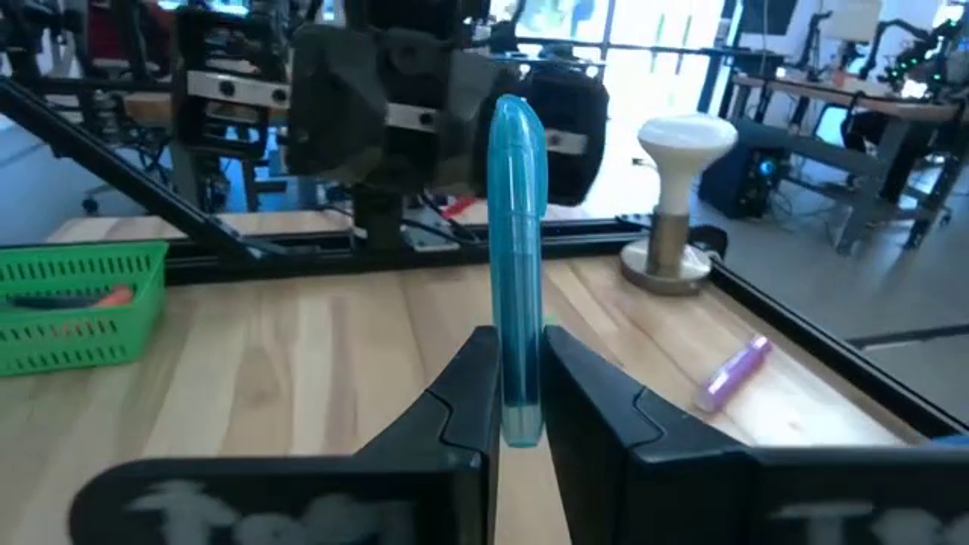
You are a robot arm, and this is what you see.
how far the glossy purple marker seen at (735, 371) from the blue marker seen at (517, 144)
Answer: 14.3 in
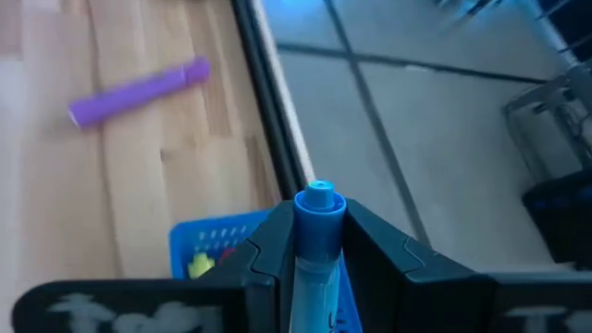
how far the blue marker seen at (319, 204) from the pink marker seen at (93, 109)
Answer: 8.1 in
